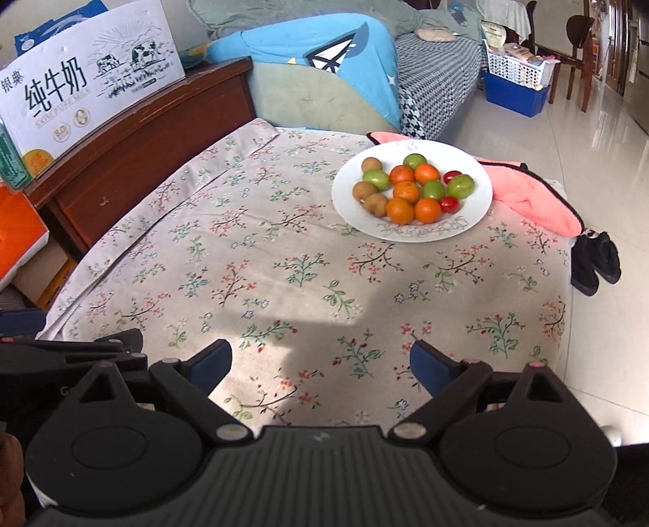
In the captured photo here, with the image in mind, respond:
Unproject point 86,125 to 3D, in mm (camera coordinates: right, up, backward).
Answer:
(-372, 234, -329)

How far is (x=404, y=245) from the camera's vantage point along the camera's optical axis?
308 mm

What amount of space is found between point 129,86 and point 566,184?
1.355 metres

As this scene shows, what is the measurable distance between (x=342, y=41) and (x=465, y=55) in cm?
110.6

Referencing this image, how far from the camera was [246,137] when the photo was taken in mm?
539

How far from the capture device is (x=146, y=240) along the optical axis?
41.4 centimetres

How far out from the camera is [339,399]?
222mm

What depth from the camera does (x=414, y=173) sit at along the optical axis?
350mm

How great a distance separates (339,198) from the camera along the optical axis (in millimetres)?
370

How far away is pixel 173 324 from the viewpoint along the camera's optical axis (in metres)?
0.294

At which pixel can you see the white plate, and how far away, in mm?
(479,203), 309 mm

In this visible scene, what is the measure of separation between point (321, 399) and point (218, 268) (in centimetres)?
19.6

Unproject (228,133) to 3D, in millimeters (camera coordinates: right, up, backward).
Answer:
(-188, 287, -554)

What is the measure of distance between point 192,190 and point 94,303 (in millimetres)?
247

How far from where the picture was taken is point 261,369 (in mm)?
246

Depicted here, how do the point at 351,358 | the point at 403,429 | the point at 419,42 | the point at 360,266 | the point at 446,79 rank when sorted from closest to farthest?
the point at 403,429 → the point at 351,358 → the point at 360,266 → the point at 446,79 → the point at 419,42

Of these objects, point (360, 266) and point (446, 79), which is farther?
point (446, 79)

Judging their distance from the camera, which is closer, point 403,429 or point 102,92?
point 403,429

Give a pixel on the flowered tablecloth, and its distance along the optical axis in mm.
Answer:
(284, 264), 322 mm

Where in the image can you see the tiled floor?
[600,134]
